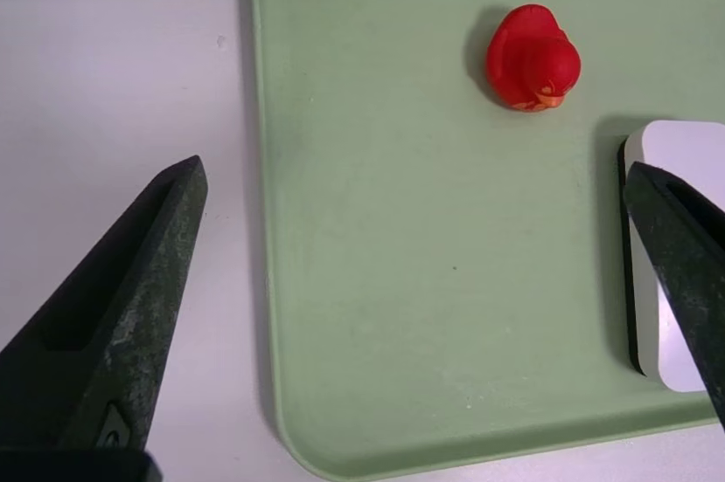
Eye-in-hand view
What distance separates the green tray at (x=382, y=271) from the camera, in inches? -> ~10.3 in
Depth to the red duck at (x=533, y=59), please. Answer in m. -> ~0.254 m
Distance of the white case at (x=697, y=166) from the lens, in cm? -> ~27.2 cm
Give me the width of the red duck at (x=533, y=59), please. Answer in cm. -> ~4.1 cm
